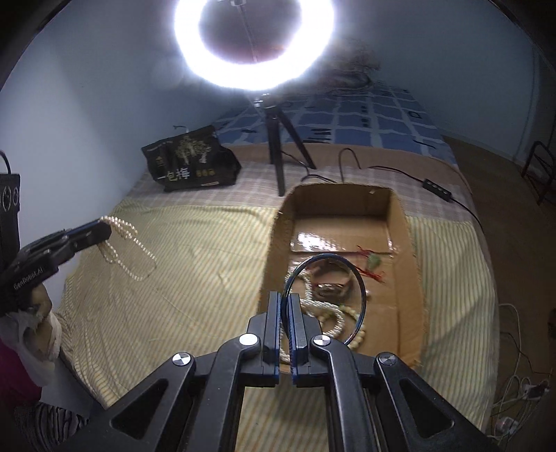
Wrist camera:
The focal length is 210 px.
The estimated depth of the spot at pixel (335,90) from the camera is 852 millimetres.
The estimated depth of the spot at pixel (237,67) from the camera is 272 millimetres.
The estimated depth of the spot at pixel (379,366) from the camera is 61 millimetres.
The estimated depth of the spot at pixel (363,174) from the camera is 417 millimetres.
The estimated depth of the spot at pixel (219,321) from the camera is 280 millimetres.
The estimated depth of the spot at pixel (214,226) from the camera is 394 millimetres.
